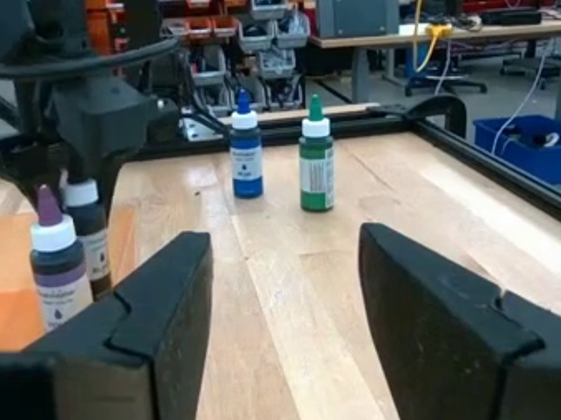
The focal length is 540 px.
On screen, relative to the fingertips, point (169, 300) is lower.
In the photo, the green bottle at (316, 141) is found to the right of the gripper.
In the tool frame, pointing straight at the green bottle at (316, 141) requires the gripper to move down.
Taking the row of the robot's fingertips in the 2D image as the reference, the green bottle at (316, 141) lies above it.
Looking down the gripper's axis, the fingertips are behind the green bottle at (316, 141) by 0.401 m.
